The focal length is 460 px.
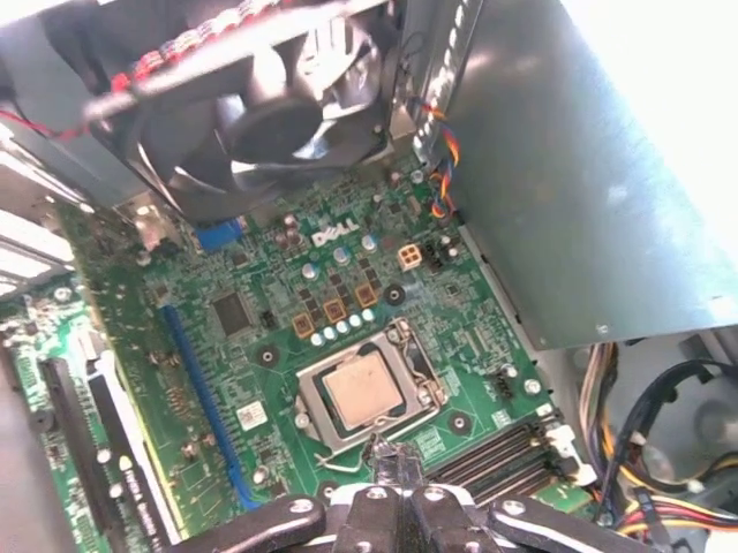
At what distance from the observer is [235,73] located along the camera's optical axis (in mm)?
132

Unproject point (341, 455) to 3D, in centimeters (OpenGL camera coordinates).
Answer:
(-1.4, -9.0, -23.4)

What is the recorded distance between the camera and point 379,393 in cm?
23.6

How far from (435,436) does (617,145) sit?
16.6 cm

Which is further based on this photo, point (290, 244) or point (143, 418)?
point (290, 244)

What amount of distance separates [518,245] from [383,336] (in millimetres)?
83

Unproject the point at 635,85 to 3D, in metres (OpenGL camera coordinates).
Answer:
(0.071, 0.052, -0.120)

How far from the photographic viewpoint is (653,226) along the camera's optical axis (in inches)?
5.27

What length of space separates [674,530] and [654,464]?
1.27 inches

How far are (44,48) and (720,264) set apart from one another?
0.610ft

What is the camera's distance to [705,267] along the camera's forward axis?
123 mm

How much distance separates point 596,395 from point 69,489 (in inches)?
10.66

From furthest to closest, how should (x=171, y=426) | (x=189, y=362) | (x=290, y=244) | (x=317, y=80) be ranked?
(x=290, y=244), (x=189, y=362), (x=171, y=426), (x=317, y=80)

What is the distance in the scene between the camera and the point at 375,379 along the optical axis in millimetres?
237

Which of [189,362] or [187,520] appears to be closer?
[187,520]

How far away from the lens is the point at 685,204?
0.119 meters

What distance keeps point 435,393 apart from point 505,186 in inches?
4.36

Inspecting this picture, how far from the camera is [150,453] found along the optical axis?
0.538ft

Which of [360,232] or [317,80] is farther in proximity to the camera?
[360,232]

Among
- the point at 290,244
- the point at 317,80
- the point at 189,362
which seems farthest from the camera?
the point at 290,244

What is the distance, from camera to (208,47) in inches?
4.47

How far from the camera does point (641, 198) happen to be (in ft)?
0.437

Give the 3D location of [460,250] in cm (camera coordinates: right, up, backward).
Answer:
(5.2, 1.8, -26.0)
